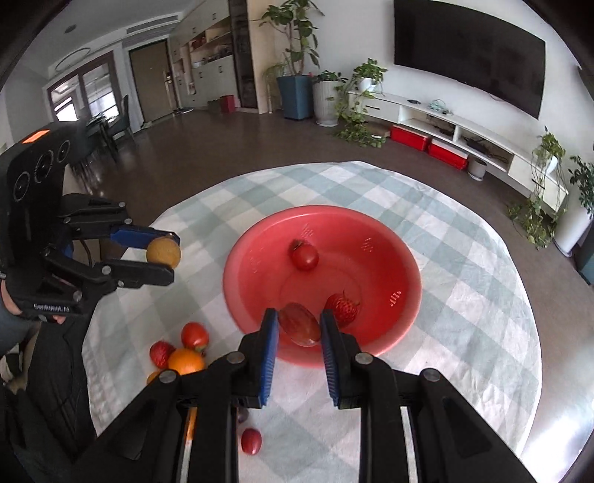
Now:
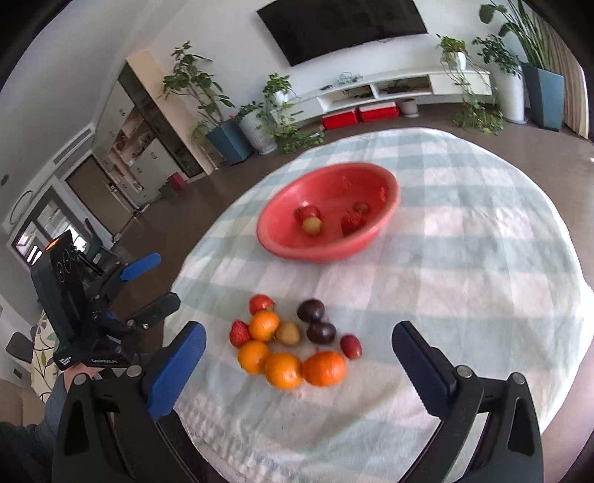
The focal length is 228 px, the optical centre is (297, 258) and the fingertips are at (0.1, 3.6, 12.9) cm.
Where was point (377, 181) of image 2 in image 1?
[400, 277]
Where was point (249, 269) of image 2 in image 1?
[210, 273]
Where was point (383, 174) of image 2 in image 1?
[410, 273]
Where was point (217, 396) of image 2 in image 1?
[121, 388]
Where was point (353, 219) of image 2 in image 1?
[343, 307]
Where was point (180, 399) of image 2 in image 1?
[92, 364]
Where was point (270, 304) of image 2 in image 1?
[203, 343]
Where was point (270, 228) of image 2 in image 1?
[248, 253]
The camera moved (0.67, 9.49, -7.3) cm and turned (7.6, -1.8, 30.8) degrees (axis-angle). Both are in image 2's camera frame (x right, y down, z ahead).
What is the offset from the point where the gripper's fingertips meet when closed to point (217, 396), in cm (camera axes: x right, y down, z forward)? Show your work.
In image 1: (121, 388)
Lens distortion: too large to triangulate
Estimated depth ≈ 22.8 cm
Right of the camera ≈ -9.8 cm
Down from the camera ≈ 16.7 cm
Offset = (right, down, depth) - fingertips = (-9.8, 16.7, 22.8) - (0.1, 3.6, 12.9) = (-9.9, 13.1, 9.9) cm
If I closed now, would that point be between the fingertips? no
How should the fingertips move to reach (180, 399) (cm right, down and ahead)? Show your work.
In image 1: (92, 364)
Lens distortion: too large to triangulate
Estimated depth ≈ 23.9 cm
Right of the camera ≈ -16.1 cm
Down from the camera ≈ 19.4 cm
Offset = (right, down, depth) - fingertips = (-16.1, 19.4, 23.9) - (0.1, 3.6, 12.9) = (-16.2, 15.8, 11.0) cm
If I closed now, would that point be between the fingertips? no
